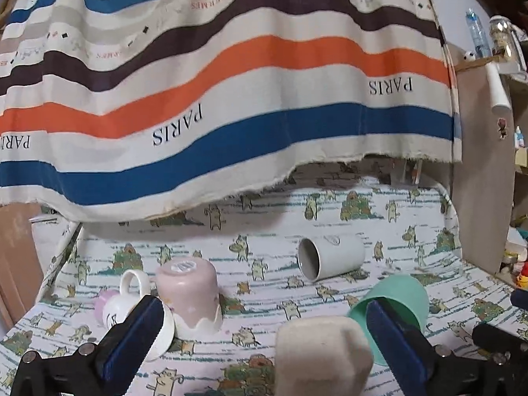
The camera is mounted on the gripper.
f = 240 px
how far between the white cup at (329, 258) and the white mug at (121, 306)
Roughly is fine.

13in.

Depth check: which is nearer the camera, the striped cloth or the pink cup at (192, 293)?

The pink cup.

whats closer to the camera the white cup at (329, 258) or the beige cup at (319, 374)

The beige cup.

